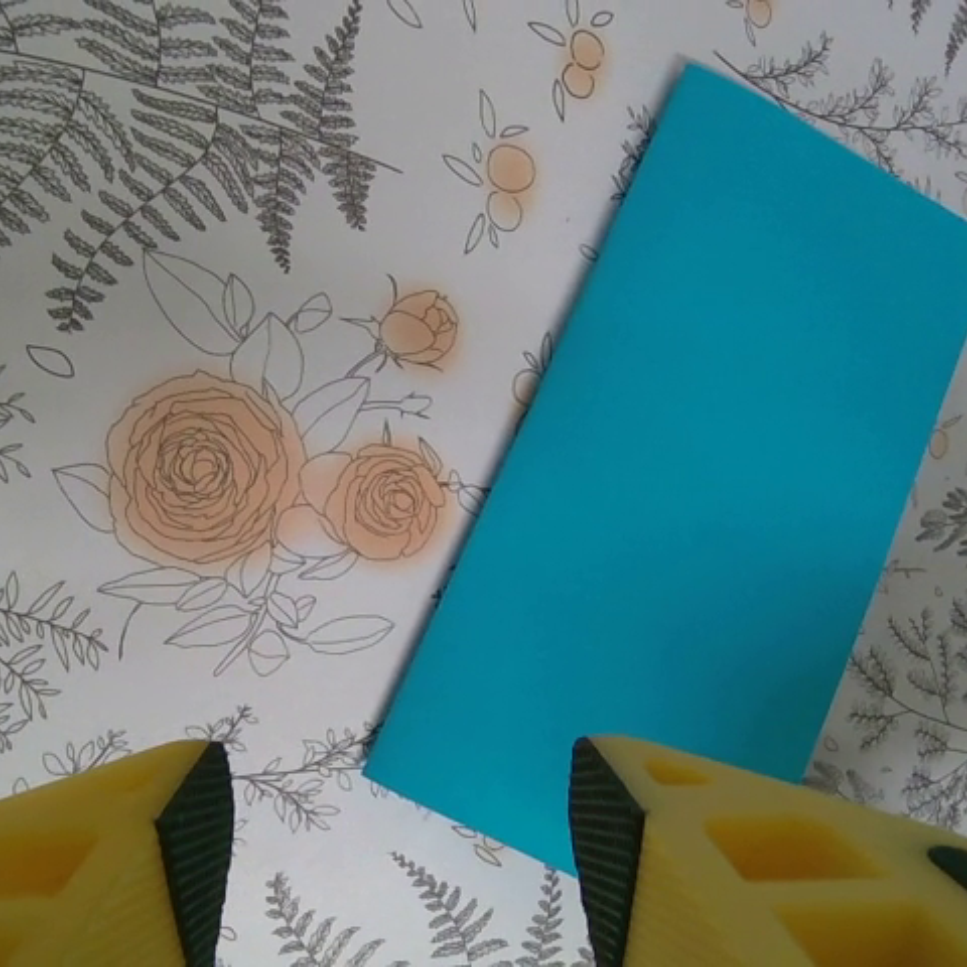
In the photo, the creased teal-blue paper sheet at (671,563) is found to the right of the gripper.
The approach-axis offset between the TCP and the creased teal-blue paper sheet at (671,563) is 9 cm.
